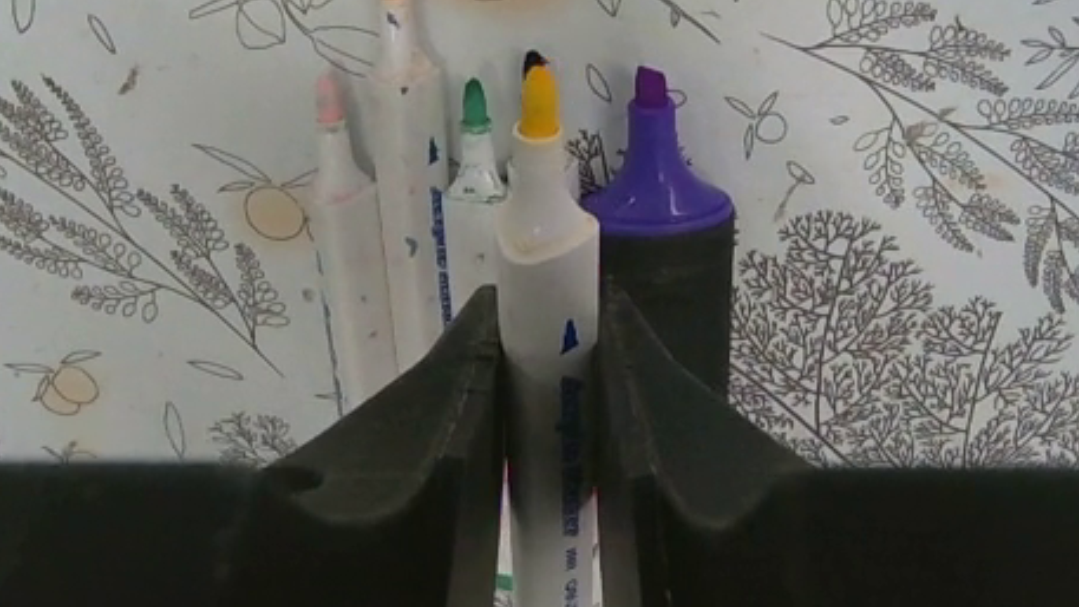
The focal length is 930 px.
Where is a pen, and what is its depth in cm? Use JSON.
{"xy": [409, 161], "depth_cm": 15.7}
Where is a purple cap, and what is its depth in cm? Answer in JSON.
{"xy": [657, 197], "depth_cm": 15.6}
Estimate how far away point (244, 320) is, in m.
0.18
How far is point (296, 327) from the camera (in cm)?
18.3
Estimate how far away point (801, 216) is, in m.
0.17
